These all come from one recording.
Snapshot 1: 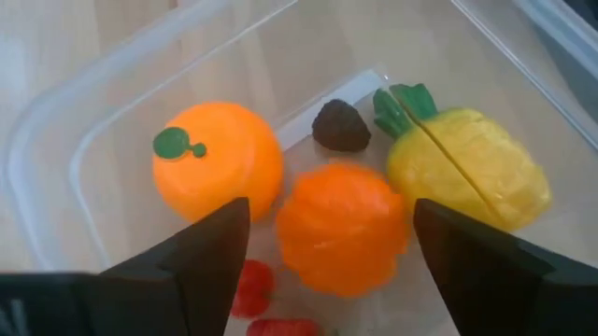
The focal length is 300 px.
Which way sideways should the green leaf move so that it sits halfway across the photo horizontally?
Right.
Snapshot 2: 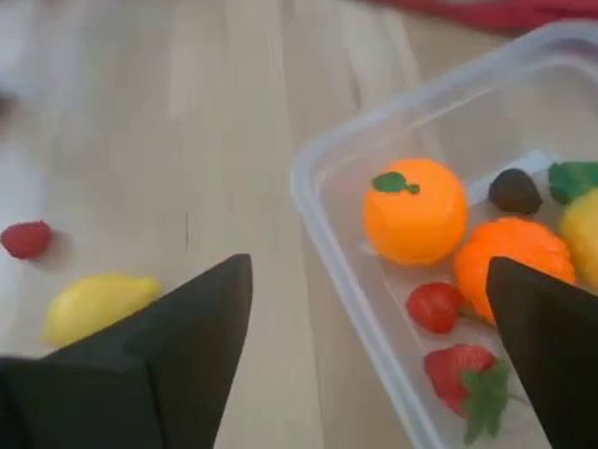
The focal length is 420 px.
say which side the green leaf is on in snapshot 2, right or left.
Right.
